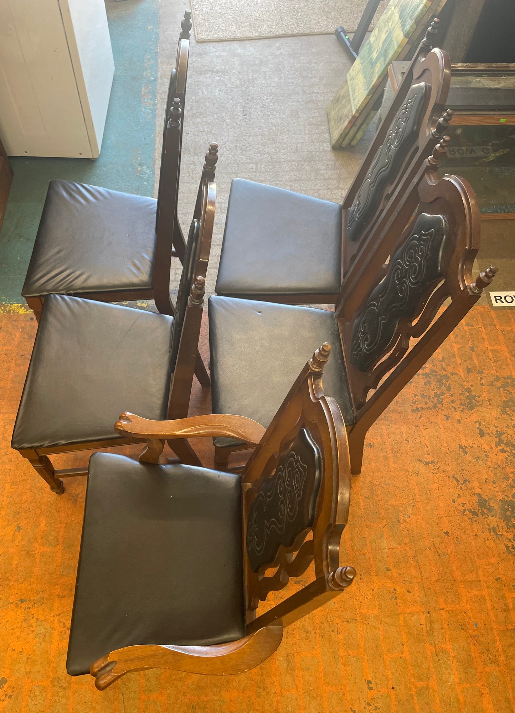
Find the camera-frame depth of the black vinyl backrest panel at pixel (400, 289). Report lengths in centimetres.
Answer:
That's 166.9 centimetres.
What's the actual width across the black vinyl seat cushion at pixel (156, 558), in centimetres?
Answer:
Roughly 53.5 centimetres.
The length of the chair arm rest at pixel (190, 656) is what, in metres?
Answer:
Roughly 0.380 metres at its longest.
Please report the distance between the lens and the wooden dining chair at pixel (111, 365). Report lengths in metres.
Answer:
It's roughly 1.905 metres from the lens.
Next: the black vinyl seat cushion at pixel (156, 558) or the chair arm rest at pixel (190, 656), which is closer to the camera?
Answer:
The chair arm rest is in front.
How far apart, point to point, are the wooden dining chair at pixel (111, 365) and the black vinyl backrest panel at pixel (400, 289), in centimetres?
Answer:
The distance is about 79.8 centimetres.
